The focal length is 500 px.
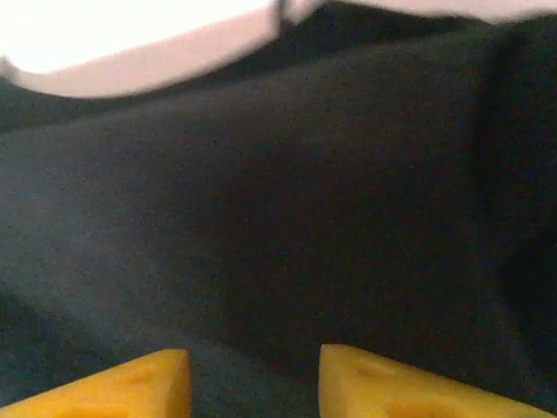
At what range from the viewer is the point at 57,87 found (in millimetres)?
150

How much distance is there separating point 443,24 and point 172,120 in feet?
0.204

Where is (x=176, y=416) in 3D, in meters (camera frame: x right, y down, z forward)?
(-0.016, 0.032, 0.078)

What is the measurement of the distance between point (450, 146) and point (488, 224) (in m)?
0.016

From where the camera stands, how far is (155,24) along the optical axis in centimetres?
13.4

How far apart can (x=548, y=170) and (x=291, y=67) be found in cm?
5.6

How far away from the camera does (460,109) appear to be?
0.095 metres

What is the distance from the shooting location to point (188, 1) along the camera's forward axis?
130mm

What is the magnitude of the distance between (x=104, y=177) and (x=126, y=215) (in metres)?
0.012

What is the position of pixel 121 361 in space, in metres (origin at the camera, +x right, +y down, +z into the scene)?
(-0.038, 0.037, 0.119)

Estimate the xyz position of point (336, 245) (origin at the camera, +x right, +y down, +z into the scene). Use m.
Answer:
(0.011, 0.007, 0.102)

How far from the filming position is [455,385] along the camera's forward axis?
0.251ft

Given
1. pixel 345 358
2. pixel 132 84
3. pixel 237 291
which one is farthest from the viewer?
pixel 132 84

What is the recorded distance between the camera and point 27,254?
128 mm

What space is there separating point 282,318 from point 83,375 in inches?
2.23

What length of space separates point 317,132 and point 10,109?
0.110 m

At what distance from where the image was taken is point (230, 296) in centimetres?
10.9

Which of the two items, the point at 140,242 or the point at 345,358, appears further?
the point at 140,242

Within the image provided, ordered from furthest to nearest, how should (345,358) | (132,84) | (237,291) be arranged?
(132,84) → (237,291) → (345,358)

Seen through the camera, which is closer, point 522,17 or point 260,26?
point 522,17

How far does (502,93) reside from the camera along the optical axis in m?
0.095

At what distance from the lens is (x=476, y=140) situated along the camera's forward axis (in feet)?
0.313
